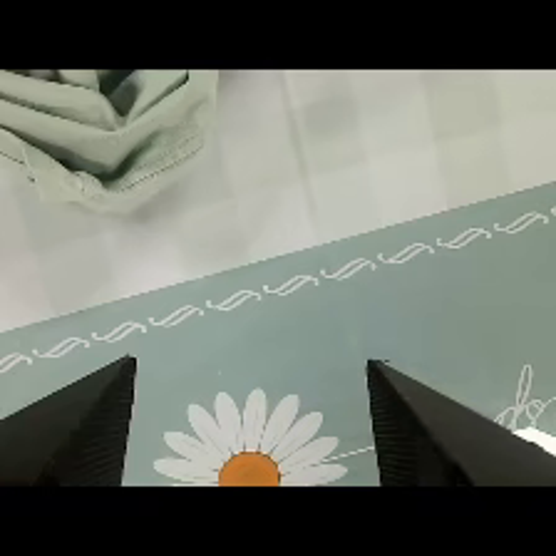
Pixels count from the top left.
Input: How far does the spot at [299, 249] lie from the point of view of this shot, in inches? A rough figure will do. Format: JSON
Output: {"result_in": 14}
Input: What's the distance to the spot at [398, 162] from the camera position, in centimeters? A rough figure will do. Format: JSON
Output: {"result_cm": 34}
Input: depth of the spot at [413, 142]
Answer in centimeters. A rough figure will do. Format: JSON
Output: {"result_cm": 34}
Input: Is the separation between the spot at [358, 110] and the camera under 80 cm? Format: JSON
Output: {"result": true}
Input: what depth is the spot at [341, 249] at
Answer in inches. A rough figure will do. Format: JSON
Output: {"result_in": 14}
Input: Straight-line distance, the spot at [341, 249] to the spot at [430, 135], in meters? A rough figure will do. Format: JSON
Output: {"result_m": 0.08}
